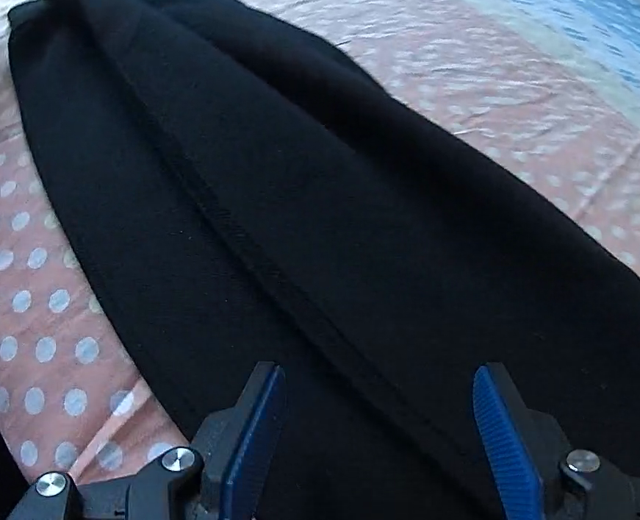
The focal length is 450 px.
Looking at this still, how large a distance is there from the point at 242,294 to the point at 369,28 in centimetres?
23.6

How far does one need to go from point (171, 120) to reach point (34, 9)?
0.20 m

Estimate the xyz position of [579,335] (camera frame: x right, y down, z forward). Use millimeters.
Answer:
(98, 30, 150)

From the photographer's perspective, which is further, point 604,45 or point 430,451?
point 604,45

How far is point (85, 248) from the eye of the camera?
165 mm

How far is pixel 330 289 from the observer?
15.9 cm

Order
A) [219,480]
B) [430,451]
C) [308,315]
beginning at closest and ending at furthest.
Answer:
1. [219,480]
2. [430,451]
3. [308,315]

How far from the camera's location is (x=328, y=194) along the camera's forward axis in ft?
0.59

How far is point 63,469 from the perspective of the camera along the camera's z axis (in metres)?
0.12

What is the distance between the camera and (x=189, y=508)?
0.07 m

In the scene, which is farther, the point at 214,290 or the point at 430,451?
the point at 214,290

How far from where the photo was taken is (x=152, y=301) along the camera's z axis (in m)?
0.16

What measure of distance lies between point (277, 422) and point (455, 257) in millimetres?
98

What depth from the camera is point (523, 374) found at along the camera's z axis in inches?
5.63

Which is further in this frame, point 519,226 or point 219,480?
point 519,226

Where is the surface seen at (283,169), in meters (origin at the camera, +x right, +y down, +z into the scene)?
(-0.015, -0.037, 0.184)

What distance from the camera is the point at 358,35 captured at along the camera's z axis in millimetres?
289

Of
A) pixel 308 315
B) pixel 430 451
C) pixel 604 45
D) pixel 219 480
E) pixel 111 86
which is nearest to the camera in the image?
pixel 219 480

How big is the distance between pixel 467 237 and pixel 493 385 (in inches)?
3.49

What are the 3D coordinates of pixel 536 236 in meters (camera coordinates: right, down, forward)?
(0.088, -0.009, 0.168)

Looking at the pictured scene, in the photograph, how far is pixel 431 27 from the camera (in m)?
0.32

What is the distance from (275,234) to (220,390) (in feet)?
0.20

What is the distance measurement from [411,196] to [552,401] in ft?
0.33
